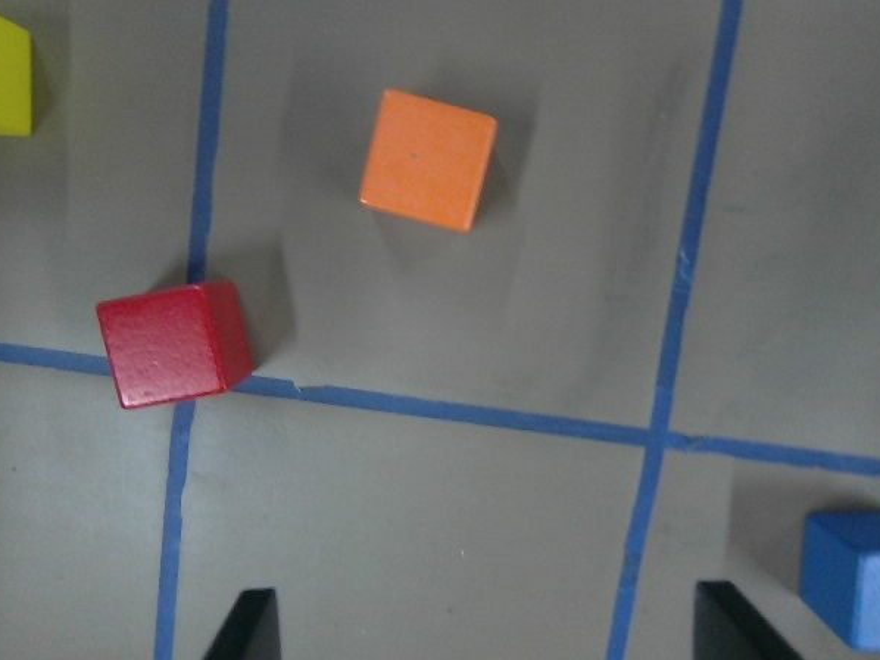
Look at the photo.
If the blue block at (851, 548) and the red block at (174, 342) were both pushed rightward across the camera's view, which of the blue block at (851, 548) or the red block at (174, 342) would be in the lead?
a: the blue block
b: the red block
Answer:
a
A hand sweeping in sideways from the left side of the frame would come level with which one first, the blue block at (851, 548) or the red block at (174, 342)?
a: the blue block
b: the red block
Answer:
b
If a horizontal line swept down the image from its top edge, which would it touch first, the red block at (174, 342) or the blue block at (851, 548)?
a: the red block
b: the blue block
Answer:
a
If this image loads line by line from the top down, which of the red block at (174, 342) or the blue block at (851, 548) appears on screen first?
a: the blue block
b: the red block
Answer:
b
